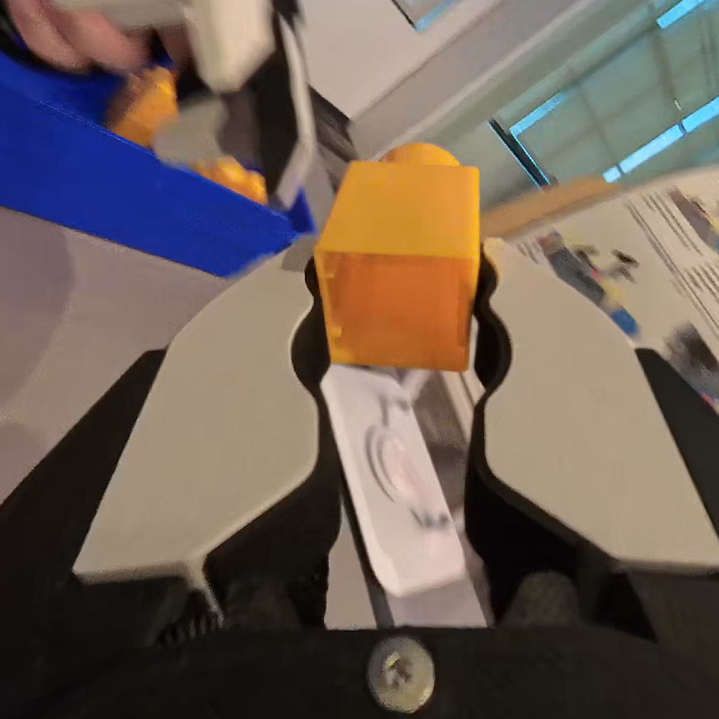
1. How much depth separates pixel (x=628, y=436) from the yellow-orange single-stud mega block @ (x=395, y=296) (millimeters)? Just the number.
38
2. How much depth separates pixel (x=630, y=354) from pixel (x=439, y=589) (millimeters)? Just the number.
487
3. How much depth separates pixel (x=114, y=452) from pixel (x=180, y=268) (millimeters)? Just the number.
418
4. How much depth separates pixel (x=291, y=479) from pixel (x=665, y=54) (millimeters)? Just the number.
3964
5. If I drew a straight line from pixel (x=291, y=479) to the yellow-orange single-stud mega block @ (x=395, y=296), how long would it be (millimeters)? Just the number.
51
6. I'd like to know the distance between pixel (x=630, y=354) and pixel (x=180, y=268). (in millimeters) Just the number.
461
